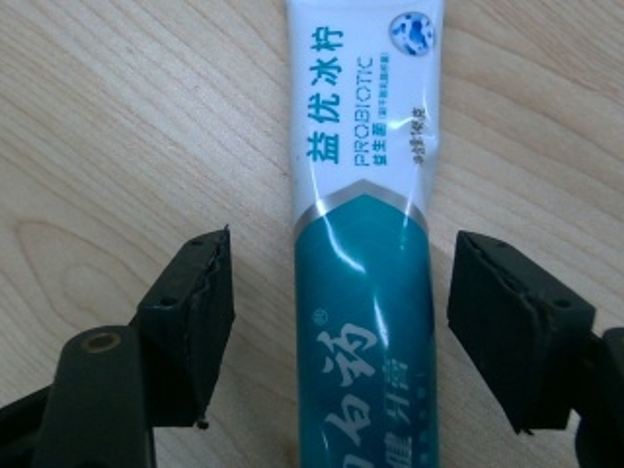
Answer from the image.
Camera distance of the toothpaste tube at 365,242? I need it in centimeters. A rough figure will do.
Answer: 10
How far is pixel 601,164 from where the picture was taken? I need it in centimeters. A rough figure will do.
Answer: 12
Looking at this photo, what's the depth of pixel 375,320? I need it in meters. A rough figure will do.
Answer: 0.09
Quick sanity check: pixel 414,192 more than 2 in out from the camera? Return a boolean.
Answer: true
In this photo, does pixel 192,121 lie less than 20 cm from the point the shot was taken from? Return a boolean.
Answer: true
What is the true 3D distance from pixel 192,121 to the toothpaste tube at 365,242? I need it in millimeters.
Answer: 63
